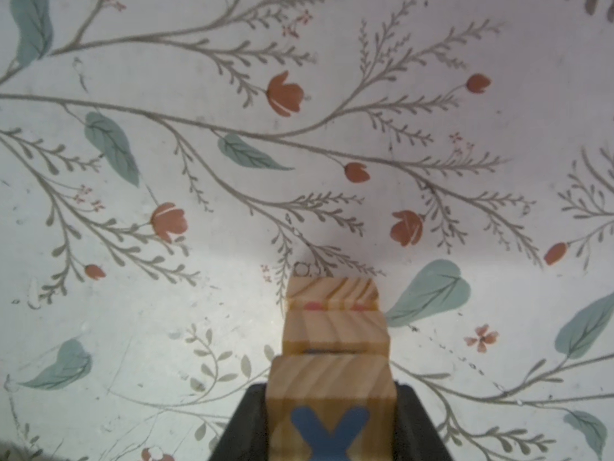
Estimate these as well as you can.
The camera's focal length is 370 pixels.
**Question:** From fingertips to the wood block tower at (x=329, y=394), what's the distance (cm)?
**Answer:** 1.5 centimetres

